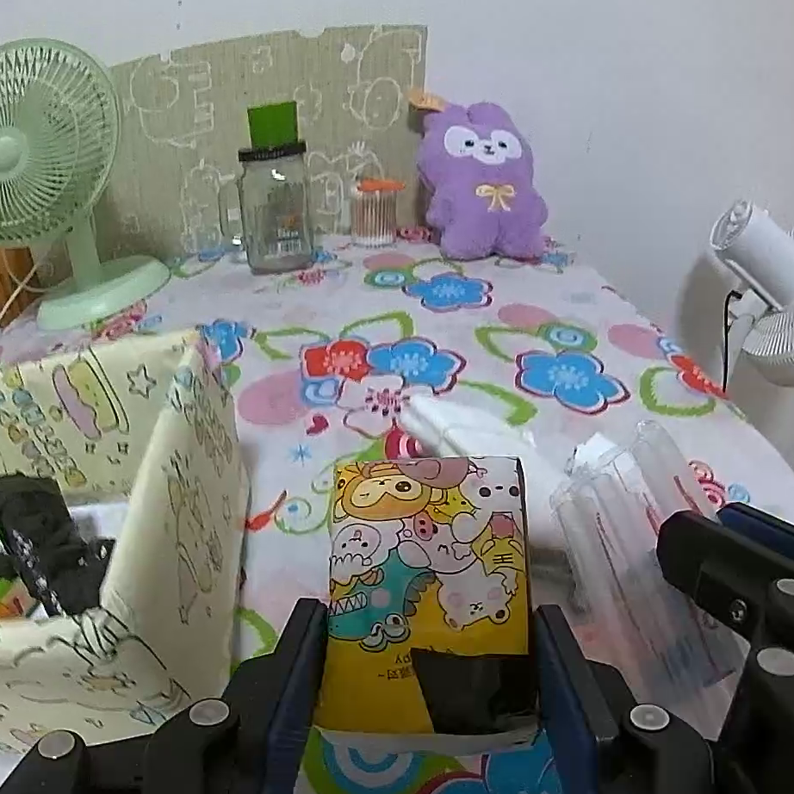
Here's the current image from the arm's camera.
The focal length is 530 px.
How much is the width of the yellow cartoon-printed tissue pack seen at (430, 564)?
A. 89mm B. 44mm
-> B.
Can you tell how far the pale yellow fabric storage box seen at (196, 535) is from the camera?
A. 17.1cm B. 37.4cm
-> A.
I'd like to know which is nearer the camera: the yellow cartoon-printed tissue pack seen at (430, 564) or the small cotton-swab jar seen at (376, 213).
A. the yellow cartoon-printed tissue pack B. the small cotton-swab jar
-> A.
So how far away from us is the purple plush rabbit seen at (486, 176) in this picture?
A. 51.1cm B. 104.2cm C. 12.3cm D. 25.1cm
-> A.
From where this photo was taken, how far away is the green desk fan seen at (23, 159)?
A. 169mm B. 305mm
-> B.
